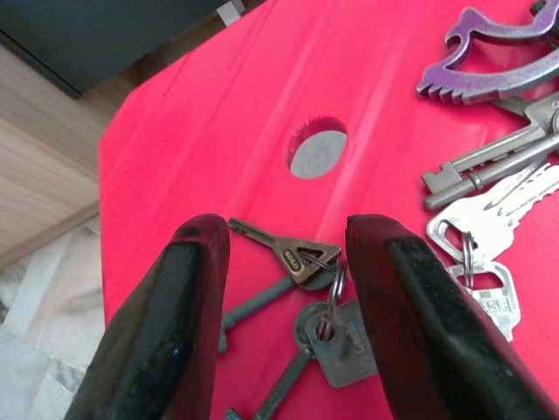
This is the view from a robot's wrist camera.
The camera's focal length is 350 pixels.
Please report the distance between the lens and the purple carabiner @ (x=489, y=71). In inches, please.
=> Approx. 5.7 in.
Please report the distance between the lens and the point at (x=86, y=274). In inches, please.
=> Approx. 32.8 in.
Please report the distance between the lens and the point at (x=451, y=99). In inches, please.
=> Approx. 5.7 in.
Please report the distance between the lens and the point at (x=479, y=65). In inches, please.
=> Approx. 5.8 in.
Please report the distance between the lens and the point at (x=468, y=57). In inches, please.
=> Approx. 5.9 in.
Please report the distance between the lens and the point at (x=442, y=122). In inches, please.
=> Approx. 5.6 in.
